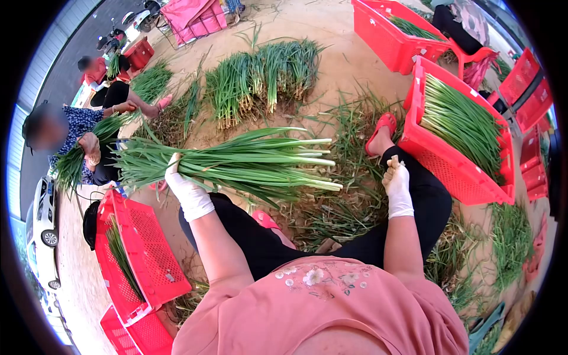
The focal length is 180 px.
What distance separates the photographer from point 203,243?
314 mm

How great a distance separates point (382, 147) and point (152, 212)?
1.158 meters

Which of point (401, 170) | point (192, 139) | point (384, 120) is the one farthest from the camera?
point (192, 139)

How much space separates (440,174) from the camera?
0.523 meters

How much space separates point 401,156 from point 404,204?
30.4cm

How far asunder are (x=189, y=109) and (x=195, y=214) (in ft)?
2.886

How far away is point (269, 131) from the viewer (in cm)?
40.0

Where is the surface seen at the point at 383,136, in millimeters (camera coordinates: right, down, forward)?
(396, -160, 639)

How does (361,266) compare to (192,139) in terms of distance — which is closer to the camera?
(361,266)

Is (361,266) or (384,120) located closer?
(361,266)

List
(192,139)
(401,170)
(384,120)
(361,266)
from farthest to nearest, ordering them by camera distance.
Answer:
(192,139) → (384,120) → (401,170) → (361,266)

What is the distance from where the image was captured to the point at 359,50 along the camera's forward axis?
0.898m

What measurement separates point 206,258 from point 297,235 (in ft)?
1.412

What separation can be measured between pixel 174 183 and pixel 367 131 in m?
0.752

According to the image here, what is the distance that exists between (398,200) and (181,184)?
473mm

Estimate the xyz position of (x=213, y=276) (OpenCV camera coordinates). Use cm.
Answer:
(-14.7, 20.5, 31.2)

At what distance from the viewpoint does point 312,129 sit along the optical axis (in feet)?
2.601

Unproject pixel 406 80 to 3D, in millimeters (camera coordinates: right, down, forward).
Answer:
(742, -583, 816)

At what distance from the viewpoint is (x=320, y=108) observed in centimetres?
82.0

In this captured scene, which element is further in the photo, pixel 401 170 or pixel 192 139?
pixel 192 139

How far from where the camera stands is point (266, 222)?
2.224 ft

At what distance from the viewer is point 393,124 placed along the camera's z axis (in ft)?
2.279

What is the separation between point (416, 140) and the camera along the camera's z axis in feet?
1.490
